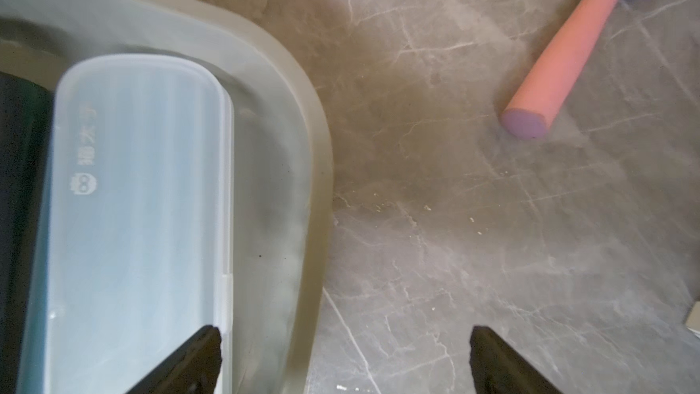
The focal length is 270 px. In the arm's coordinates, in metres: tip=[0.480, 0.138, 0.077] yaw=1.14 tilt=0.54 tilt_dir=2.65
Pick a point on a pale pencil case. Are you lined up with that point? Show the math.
Pale pencil case: pixel (133, 217)
Spot straight below the gripper: (336, 286)
Gap right in the picture ≈ -0.095 m
Gap up in the picture ≈ 0.039 m
Picture right, in the arm's axes = (cos(yaw), sin(yaw)) = (cos(1.14), sin(1.14)) = (0.418, 0.909)
Picture up, in the arm's axes = (-sin(yaw), cos(yaw)) = (-0.909, 0.418)
Move = gap right × picture right + gap up × picture up = -0.095 × (0.418, 0.909) + 0.039 × (-0.909, 0.418) = (-0.075, -0.070) m
Target = tip + move = (0.480, 0.138) + (-0.075, -0.070) = (0.405, 0.068) m
Length of the move = √((-0.075)² + (-0.070)²) = 0.103 m
Lined up (within 0.02 m)? 0.103 ≥ 0.02, so no
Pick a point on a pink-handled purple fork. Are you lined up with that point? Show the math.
Pink-handled purple fork: pixel (562, 52)
Spot straight below the gripper: (336, 286)
Gap right in the picture ≈ 0.130 m
Gap up in the picture ≈ 0.130 m
Picture right, in the arm's axes = (cos(yaw), sin(yaw)) = (cos(1.14), sin(1.14)) = (0.418, 0.909)
Picture up, in the arm's axes = (-sin(yaw), cos(yaw)) = (-0.909, 0.418)
Move = gap right × picture right + gap up × picture up = 0.130 × (0.418, 0.909) + 0.130 × (-0.909, 0.418) = (-0.064, 0.173) m
Target = tip + move = (0.480, 0.138) + (-0.064, 0.173) = (0.416, 0.311) m
Length of the move = √((-0.064)² + 0.173²) = 0.184 m
Lined up (within 0.02 m)? 0.184 ≥ 0.02, so no
